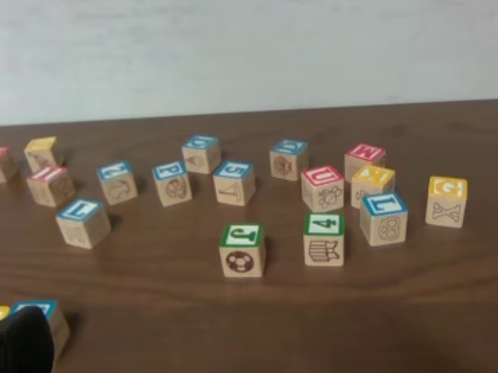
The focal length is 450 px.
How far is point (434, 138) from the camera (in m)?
0.520
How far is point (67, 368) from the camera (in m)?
0.292
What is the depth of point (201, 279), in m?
0.352
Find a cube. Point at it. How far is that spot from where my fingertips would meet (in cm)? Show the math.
Where the fingertips would meet: at (269, 346), depth ≈ 9.5 cm
Cube: at (242, 245), depth ≈ 33.6 cm
Forward = object depth - fingertip depth = 33.6 - 9.5 = 24.1 cm
Right of the fingertips ≈ -2.1 cm
Down from the fingertips ≈ 1.4 cm
Distance = √(forward² + right² + down²) = √(24.1² + (-2.1)² + 1.4²) = 24.2 cm
